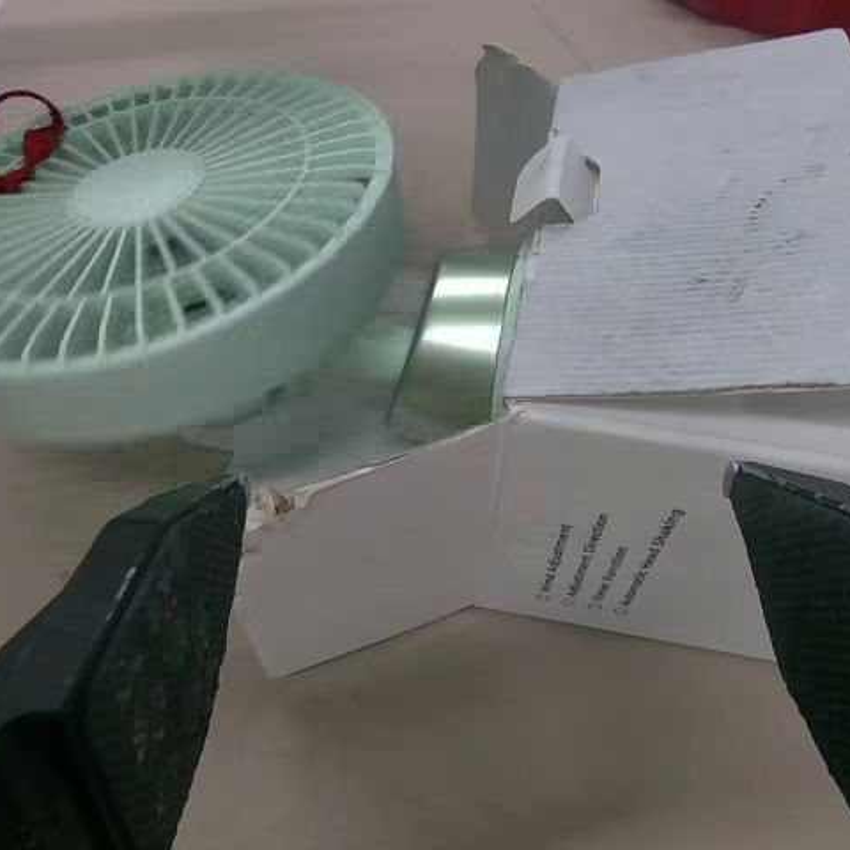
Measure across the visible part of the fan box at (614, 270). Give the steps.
Physical span ≈ 16.8 cm
Endpoints: (607, 72), (627, 633)
Span in the image = √((627 - 607)² + (633 - 72)²) = 561 px
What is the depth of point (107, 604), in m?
0.06
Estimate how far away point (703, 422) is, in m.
0.12
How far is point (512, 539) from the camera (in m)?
0.16
